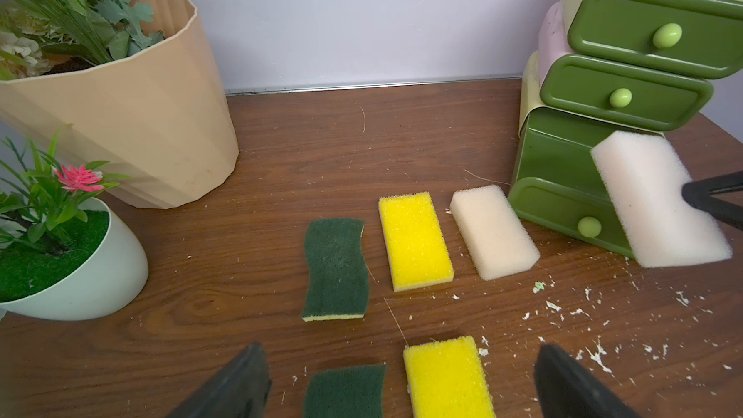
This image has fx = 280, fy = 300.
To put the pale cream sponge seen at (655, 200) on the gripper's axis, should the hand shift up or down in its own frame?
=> Down
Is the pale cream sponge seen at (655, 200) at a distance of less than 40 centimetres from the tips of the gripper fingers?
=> Yes
